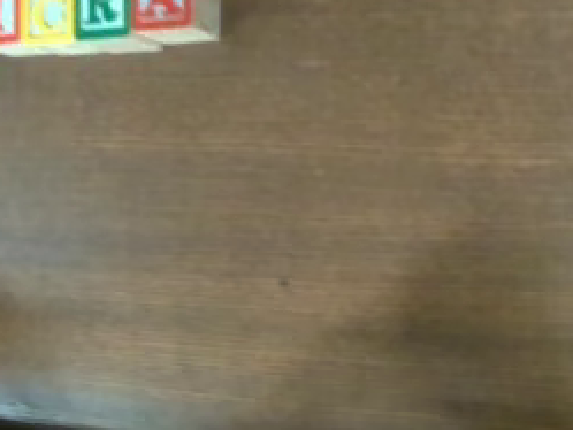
Q: Checking: how far is point <408, 389> from my camera right now (metres)? Answer in a sentence.
A: I'd estimate 0.327 m.
Q: Tell me the distance from the camera to point <265, 311>. Use metres. Tell me briefly.
A: Approximately 0.348 m.
Q: Work out how far point <217, 237> is from the camera's viewpoint. Use metres. Answer in a sentence.
A: Point <217, 237> sits about 0.354 m away.
Q: How far apart, point to point, are point <284, 355> and point <217, 237> (metres)? Tell me briefly.
A: About 0.063 m.
Q: How far does point <104, 113> sit from point <408, 389> (metres)? Tell me briefly.
A: Looks like 0.197 m.
Q: Is point <93, 120> less than 0.2 m from the camera? Write 1 for yes and 0 for no.
A: 0
Q: Depth estimate for point <284, 355>, please. Use metres. Tell me briefly.
A: Somewhere near 0.345 m.
